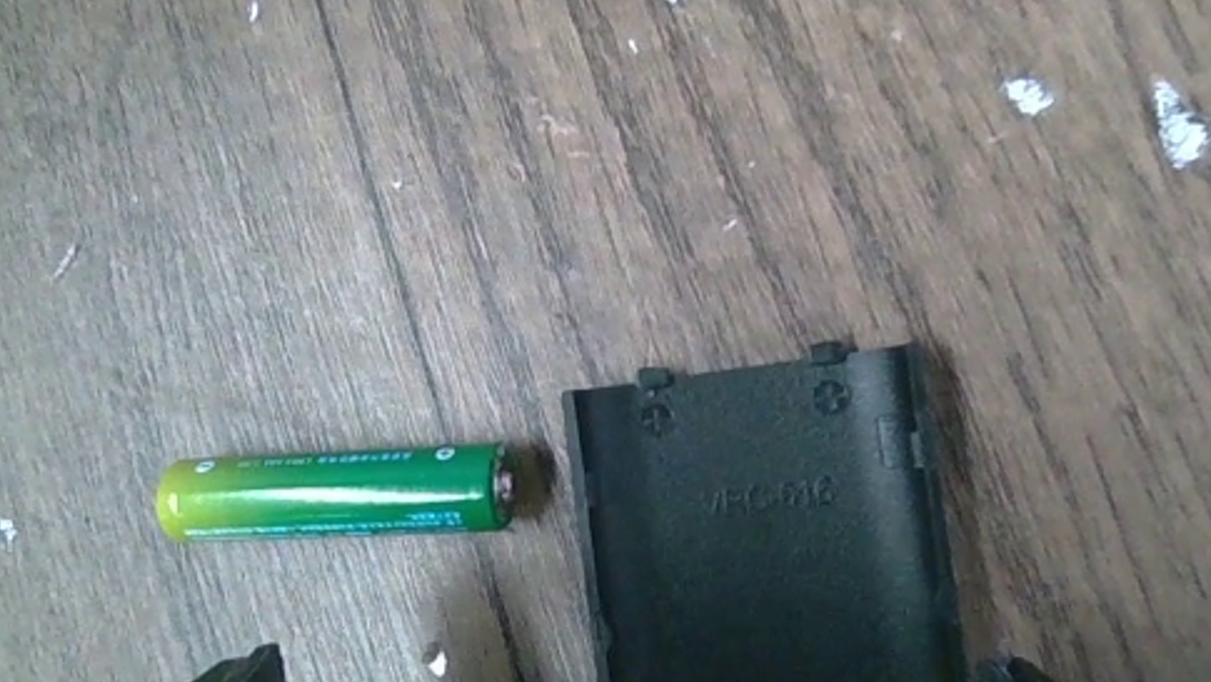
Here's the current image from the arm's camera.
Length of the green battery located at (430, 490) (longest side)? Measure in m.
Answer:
Best guess, 0.043 m.
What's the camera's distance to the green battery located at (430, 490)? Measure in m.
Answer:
Its depth is about 0.111 m.
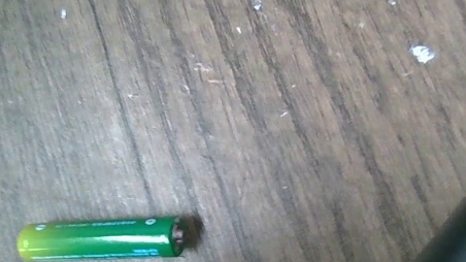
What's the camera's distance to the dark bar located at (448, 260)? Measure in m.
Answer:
Its depth is about 0.072 m.
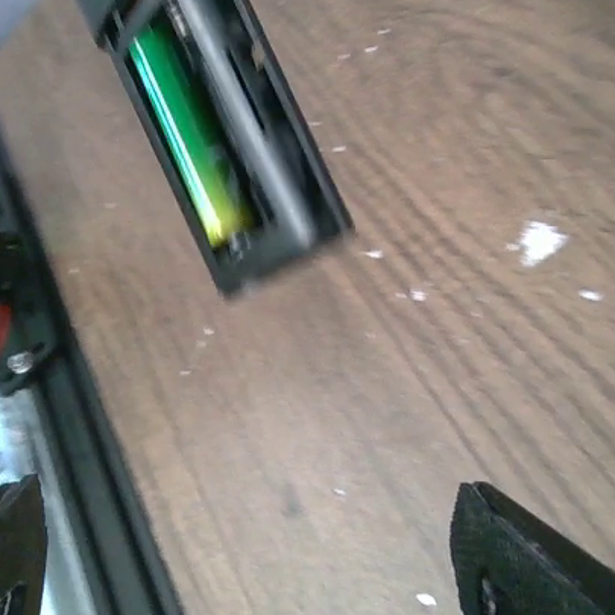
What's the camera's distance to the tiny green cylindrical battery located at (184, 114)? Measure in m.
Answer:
Its depth is about 0.112 m.
